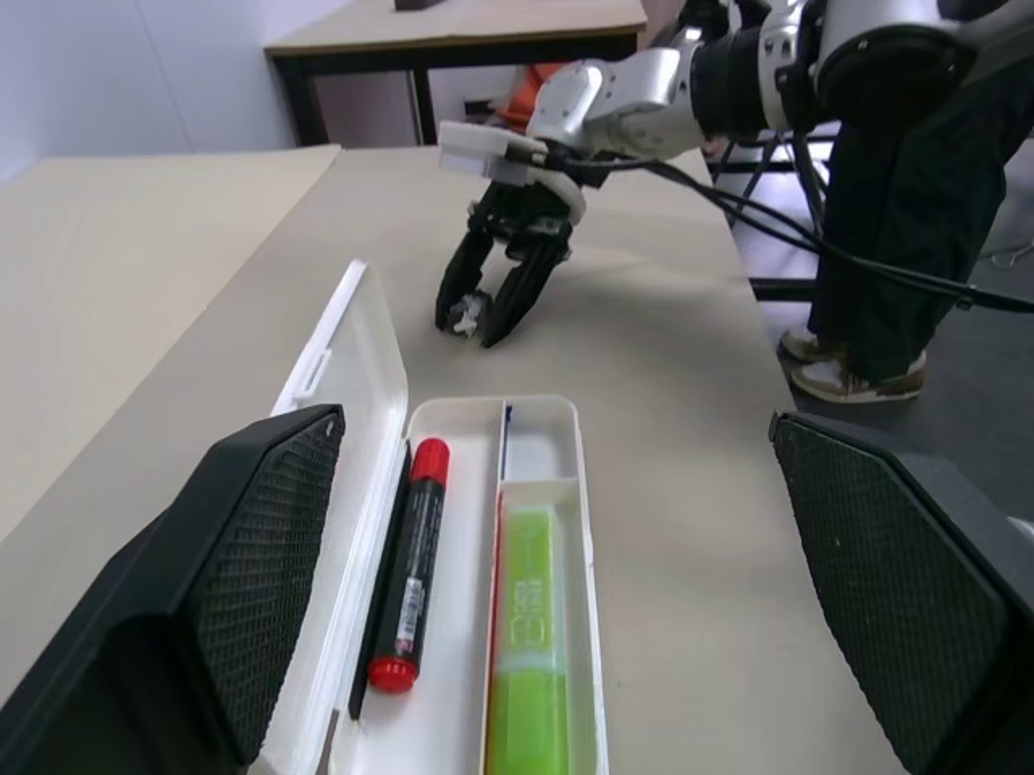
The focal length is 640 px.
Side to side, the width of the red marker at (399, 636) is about 1.6cm.
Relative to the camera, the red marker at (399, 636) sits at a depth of 23.7cm.
